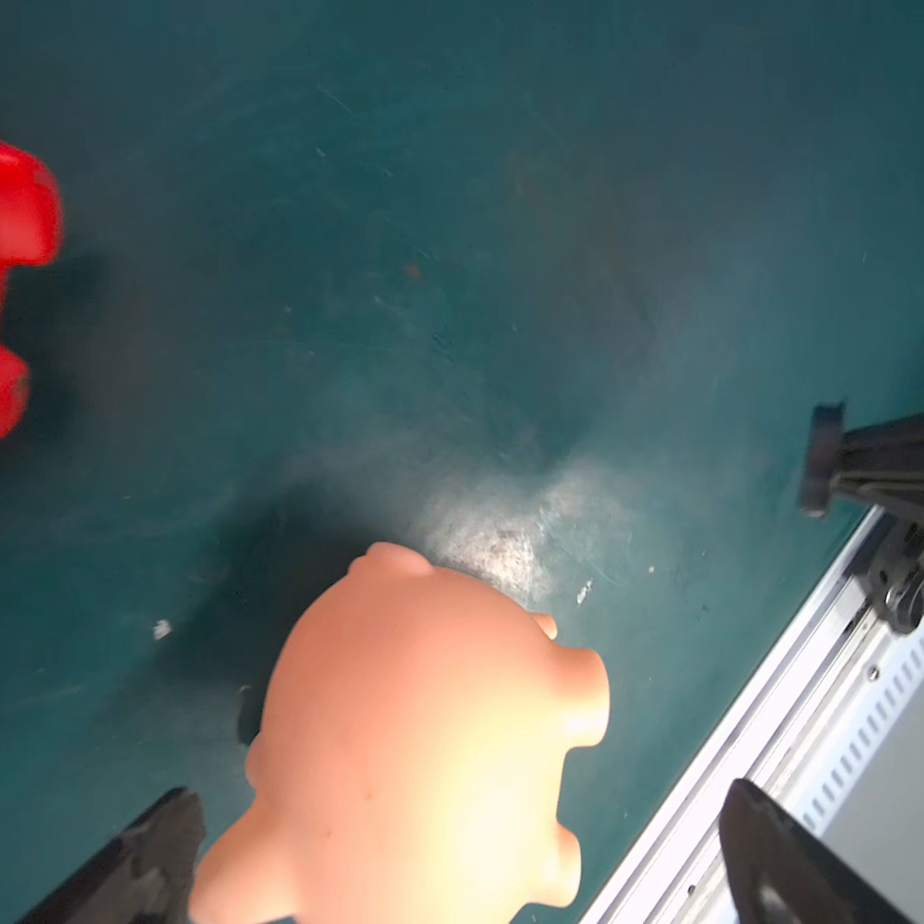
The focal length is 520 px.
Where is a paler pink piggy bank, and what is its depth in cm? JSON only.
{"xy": [431, 704], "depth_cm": 13.7}
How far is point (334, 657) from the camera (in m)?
0.146
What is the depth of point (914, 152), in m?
0.310
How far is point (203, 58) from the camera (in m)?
0.182
